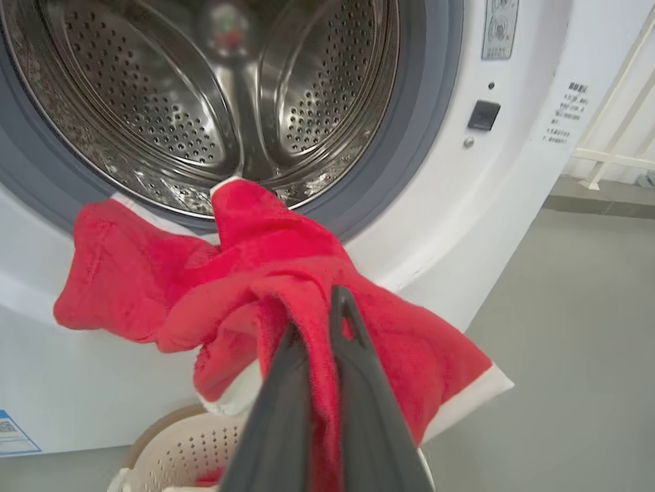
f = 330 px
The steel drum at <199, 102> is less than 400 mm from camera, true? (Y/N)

N

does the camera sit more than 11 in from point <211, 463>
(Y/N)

Y

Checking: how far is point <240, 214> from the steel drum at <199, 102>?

roughly 38.2 cm

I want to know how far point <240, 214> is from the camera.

roughly 26.8 cm

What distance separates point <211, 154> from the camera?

roughly 60.8 cm

